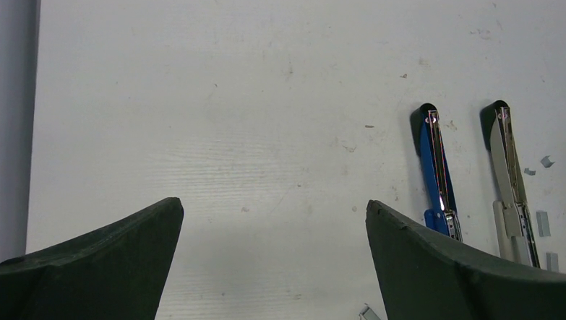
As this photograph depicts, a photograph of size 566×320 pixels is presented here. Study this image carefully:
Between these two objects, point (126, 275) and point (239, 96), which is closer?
point (126, 275)

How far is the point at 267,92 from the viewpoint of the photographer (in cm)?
39.5

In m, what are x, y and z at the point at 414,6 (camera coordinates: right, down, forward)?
(0.191, -0.223, 0.456)

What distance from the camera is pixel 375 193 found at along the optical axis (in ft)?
1.318

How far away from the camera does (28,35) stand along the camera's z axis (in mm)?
355

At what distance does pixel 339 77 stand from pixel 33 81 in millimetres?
360

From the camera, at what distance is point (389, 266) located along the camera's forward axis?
0.114 meters

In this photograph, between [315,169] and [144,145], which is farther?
[315,169]

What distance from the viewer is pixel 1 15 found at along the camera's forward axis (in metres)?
0.325

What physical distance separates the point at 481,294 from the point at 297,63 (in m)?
0.381

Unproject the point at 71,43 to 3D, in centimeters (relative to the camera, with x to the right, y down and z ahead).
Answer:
(-24.3, -13.4, 36.0)

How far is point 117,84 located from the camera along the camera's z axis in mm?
363

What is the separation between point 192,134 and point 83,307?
12.08 inches

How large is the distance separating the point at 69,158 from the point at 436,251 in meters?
0.379

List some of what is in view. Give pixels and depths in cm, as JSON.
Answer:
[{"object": "silver stapler", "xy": [510, 180], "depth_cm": 41.3}]

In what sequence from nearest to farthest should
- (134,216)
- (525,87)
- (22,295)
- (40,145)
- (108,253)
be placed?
1. (22,295)
2. (108,253)
3. (134,216)
4. (40,145)
5. (525,87)

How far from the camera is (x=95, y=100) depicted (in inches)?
14.01

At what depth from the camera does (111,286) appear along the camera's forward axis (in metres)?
0.089
